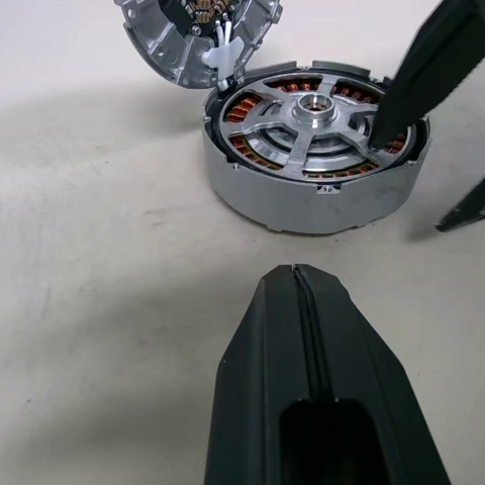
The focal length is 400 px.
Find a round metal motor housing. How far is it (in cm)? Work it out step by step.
Location: (292, 162)
Opposite edges: (204, 148), (428, 148)
Apparent size = 428 - 204 = 224 px
Physical size: about 8.7 cm
Depth = focal length * physical size / apparent size = 400 * 8.7 / 224 = 15.5 cm
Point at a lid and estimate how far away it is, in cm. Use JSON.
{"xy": [200, 42], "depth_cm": 16.6}
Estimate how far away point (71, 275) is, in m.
0.145
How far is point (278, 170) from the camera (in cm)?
15.2
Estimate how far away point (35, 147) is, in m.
0.195
